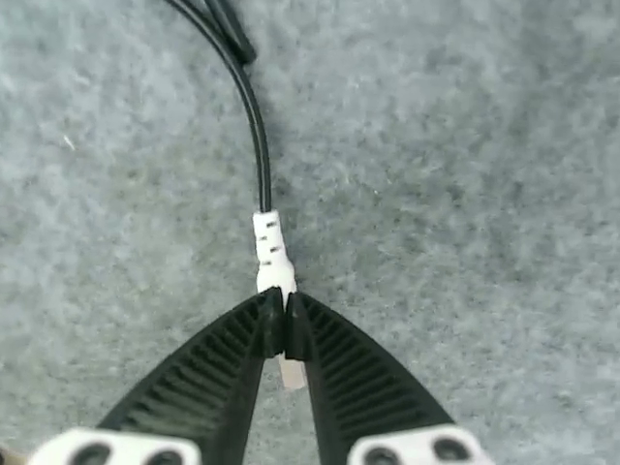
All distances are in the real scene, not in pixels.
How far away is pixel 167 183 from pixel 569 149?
125 millimetres

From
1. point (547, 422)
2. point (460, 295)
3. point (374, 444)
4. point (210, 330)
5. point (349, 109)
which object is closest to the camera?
point (374, 444)

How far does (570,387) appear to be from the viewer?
17.2 centimetres

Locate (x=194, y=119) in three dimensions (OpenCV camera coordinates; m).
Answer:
(-0.032, -0.031, 0.125)

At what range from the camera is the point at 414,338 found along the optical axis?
0.156 meters

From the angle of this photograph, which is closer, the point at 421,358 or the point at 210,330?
the point at 210,330

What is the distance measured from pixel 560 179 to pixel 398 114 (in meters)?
0.059

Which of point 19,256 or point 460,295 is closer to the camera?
point 19,256

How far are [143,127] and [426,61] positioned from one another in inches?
3.25

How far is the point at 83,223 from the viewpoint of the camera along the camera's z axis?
13.1cm

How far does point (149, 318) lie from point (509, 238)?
0.399 feet

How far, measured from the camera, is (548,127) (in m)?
0.136

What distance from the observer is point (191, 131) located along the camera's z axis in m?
0.126

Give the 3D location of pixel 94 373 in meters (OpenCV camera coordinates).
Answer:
(-0.071, 0.049, 0.148)

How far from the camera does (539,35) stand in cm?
12.7

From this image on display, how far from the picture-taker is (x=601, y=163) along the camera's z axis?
14.2 centimetres

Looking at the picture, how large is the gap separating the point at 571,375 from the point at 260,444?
12.2 centimetres

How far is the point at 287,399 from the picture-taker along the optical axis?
6.24 inches

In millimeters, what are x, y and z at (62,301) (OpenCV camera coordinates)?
(-76, 23, 138)

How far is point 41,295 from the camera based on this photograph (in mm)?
137

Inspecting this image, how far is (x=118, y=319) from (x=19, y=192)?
0.048 metres

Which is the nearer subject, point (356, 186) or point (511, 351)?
point (356, 186)

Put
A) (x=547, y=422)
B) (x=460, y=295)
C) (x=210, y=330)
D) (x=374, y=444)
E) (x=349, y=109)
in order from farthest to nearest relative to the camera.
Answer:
(x=547, y=422), (x=460, y=295), (x=349, y=109), (x=210, y=330), (x=374, y=444)
